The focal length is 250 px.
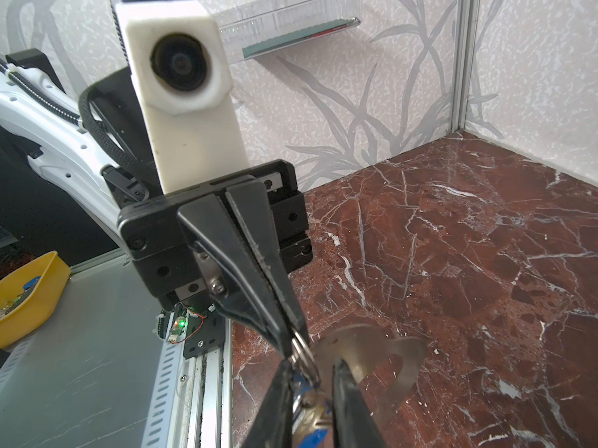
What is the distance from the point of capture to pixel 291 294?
0.10m

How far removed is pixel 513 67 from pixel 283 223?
707 millimetres

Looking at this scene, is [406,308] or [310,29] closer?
[406,308]

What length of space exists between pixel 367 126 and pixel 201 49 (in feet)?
2.25

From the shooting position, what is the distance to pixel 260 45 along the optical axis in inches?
20.64

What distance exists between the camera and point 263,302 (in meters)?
0.09

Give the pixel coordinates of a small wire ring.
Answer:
[303,351]

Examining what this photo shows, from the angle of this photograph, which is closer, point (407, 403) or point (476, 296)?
point (407, 403)

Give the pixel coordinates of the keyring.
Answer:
(384, 349)

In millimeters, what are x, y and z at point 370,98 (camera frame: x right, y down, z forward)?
(194, -319, 682)

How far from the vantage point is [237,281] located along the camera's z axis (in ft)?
0.35

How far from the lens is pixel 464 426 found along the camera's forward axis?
0.27 meters

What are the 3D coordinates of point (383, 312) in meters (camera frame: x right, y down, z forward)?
(0.132, 0.130, 0.390)

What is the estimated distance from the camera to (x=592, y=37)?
1.353 feet

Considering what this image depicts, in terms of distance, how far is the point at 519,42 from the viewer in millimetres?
522

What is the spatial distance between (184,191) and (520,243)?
1.658ft

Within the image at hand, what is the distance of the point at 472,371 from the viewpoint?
30.1 cm

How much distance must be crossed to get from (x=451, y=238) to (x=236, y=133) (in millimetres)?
445

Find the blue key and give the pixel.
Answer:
(312,434)

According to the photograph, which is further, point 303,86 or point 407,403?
point 303,86
